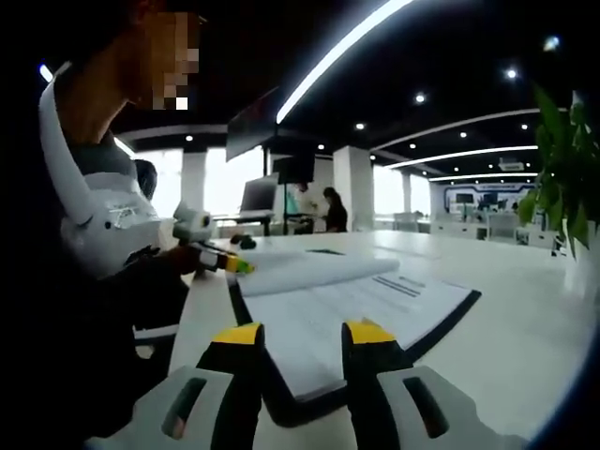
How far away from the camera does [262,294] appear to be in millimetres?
270

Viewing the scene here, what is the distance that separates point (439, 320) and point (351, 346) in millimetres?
153

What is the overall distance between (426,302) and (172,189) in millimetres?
5070

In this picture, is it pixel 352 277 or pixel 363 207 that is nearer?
pixel 352 277

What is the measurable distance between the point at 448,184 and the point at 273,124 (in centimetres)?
647.5

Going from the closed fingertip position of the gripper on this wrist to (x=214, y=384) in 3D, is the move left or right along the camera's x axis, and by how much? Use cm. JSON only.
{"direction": "left", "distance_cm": 4.6}

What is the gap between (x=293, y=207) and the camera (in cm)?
235.1

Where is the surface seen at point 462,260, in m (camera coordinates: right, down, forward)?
(0.428, 0.080, 0.404)

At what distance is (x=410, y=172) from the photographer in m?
5.648

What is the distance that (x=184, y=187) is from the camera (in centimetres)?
404.0

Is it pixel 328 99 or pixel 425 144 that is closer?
pixel 328 99

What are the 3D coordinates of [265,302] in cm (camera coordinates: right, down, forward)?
(-5.0, 9.4, 24.5)

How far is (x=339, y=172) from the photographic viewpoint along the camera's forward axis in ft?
15.822

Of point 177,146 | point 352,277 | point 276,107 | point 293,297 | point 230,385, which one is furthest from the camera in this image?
point 177,146

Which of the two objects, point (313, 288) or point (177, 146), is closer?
point (313, 288)

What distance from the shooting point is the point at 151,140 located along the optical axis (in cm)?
327.6

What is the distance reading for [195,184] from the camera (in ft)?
13.615

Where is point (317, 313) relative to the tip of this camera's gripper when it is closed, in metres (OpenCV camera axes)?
(0.004, 0.041, 0.089)

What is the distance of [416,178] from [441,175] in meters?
0.936

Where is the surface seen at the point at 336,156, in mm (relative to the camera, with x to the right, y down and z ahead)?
(840, -1963, 4912)

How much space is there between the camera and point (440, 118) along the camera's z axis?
8.955ft

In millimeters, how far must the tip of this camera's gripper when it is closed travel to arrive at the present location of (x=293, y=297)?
143

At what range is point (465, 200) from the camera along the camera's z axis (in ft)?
14.224

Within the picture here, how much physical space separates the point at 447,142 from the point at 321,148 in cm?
332.1

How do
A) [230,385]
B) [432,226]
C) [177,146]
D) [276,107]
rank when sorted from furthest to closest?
[177,146], [432,226], [276,107], [230,385]

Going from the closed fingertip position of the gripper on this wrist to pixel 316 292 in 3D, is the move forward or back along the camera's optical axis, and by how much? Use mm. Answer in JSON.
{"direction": "forward", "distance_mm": 156}

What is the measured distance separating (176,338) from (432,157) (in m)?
6.271
